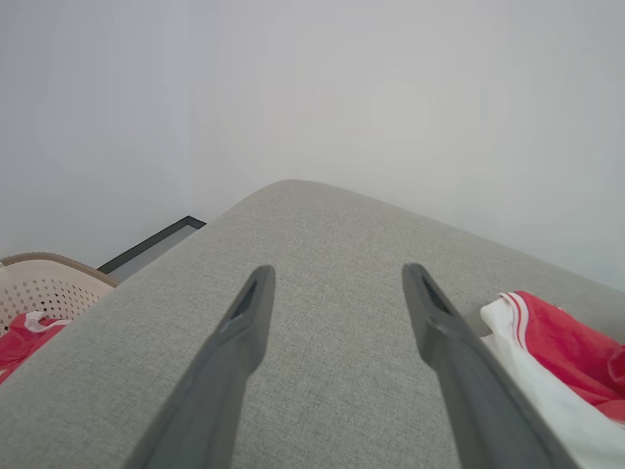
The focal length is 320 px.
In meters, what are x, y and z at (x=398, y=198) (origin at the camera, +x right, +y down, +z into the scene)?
(0.177, -0.073, 0.653)

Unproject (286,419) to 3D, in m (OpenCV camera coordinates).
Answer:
(-0.017, 0.120, 0.211)

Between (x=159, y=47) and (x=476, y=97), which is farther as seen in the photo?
(x=159, y=47)

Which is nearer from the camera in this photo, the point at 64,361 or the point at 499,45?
the point at 64,361

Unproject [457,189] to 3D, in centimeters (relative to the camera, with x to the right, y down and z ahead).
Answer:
(28.0, -8.7, 59.6)

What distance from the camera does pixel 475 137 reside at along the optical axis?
0.54 metres

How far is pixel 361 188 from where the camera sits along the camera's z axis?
677mm

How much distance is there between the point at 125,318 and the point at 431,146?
537 millimetres

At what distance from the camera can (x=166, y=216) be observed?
2.942ft

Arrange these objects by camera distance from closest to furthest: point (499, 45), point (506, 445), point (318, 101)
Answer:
point (506, 445)
point (499, 45)
point (318, 101)

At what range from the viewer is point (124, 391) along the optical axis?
217 mm

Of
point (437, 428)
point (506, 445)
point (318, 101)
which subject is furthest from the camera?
point (318, 101)

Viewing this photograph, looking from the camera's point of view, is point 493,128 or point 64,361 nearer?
point 64,361

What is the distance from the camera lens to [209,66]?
69.5 cm

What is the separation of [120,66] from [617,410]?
32.00 inches

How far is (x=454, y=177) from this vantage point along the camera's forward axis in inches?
23.14

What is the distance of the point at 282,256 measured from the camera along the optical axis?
0.34 m

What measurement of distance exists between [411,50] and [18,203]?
698 millimetres

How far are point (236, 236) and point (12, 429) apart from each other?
0.23 meters

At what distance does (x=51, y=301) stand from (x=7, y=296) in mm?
63

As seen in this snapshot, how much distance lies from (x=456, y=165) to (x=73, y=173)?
2.323ft

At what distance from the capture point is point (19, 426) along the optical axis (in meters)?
0.19

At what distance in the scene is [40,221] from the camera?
0.59m
